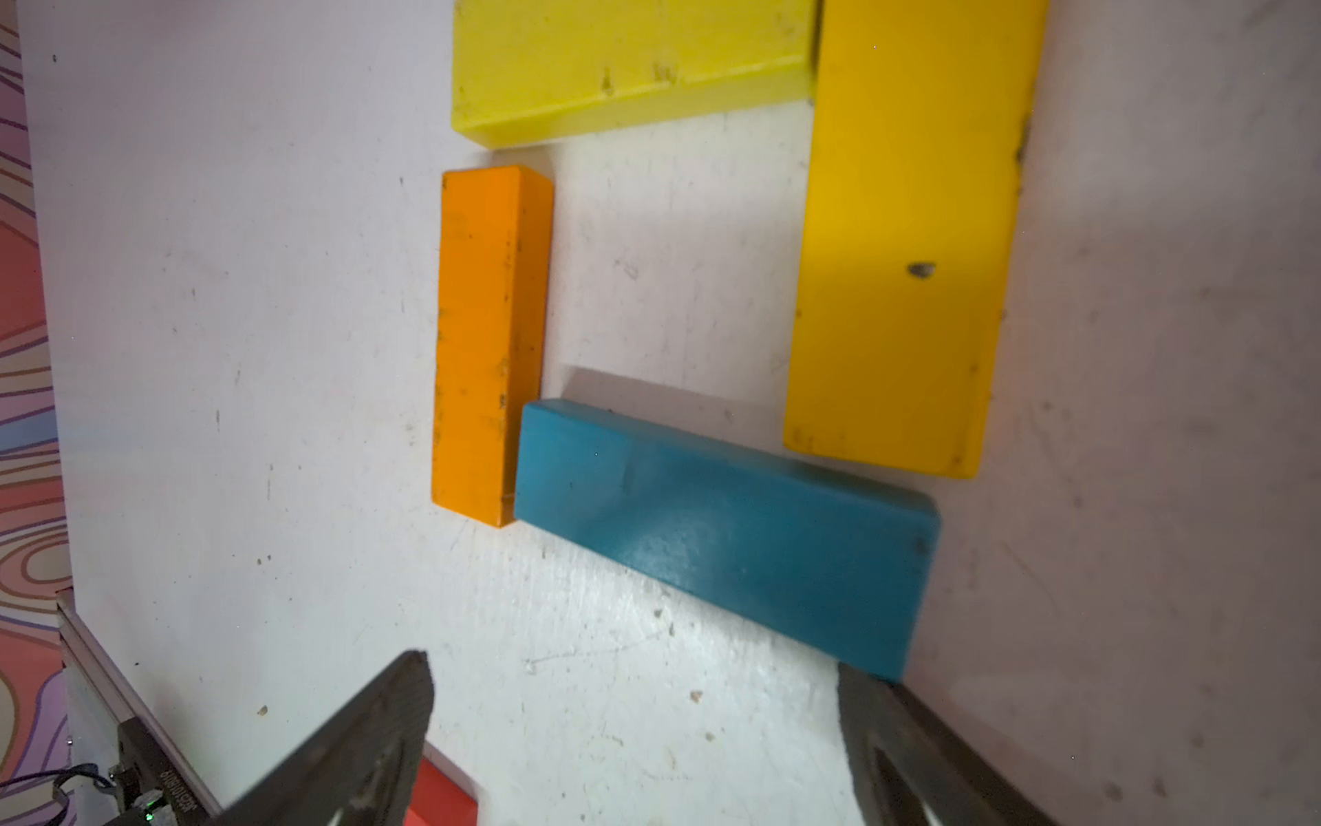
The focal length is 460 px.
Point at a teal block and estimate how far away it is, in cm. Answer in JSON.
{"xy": [795, 543], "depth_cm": 8.9}
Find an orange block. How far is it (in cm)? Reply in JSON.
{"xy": [492, 202], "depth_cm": 11.7}
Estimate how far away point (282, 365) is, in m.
0.202
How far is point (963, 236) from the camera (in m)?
0.071
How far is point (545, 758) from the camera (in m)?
0.146
